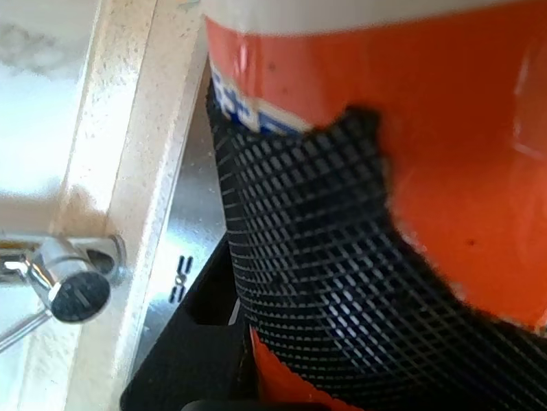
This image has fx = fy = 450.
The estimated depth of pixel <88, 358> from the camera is 19.2 in.
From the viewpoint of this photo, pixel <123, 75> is 18.1 in away.
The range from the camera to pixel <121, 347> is 17.5 in.
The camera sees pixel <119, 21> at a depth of 17.6 in.
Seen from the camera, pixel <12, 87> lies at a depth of 16.2 in.
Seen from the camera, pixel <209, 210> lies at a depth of 17.8 in.
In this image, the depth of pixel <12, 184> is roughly 17.0 in.
